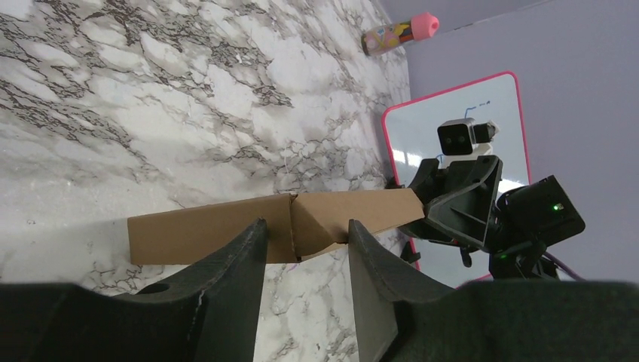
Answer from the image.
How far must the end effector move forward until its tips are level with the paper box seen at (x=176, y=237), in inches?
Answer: 0.7 inches more.
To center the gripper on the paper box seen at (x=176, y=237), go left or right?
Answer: Hmm, left.
